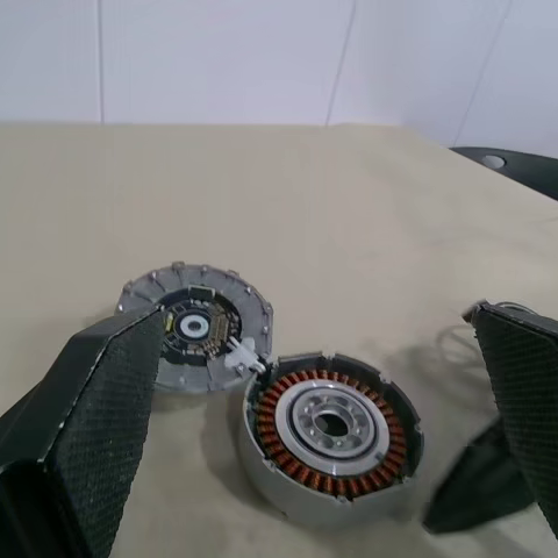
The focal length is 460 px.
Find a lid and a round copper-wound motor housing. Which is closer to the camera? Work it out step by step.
Lid: at (217, 316), depth ≈ 22.9 cm
Round copper-wound motor housing: at (331, 438), depth ≈ 19.3 cm
Comparison: 19.3 < 22.9
Closer to the camera: round copper-wound motor housing
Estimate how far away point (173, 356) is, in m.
0.20
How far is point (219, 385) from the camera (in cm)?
19.6
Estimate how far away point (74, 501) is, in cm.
6.1
